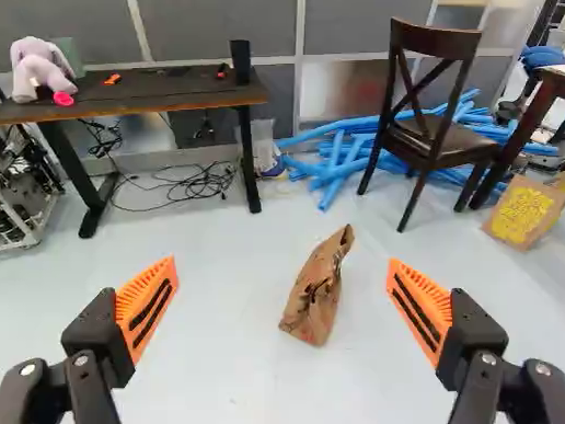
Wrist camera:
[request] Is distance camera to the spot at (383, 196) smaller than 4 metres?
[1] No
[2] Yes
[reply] [2] Yes
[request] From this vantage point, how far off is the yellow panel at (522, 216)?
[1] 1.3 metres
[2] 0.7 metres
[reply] [1] 1.3 metres
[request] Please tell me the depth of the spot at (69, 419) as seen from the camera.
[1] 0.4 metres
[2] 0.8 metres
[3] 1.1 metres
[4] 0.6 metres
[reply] [2] 0.8 metres
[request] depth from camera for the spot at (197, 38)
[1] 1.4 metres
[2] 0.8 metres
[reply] [1] 1.4 metres
